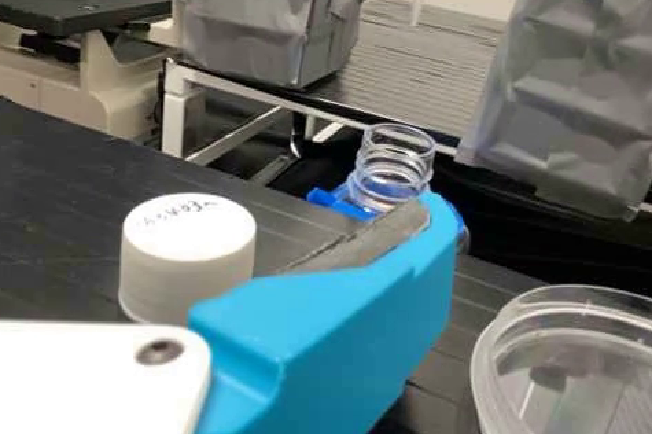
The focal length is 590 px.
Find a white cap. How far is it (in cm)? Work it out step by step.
Position in the image: (185, 243)
Edge pixels: (121, 254), (252, 263)
Apparent size = sqrt((252 - 121)^2 + (263 - 254)^2) = 131 px
Real size: about 3.7 cm
Depth = focal length * real size / apparent size = 590 * 3.7 / 131 = 16.7 cm
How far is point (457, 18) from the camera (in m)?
0.80
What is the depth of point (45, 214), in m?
0.22
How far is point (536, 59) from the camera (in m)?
0.30
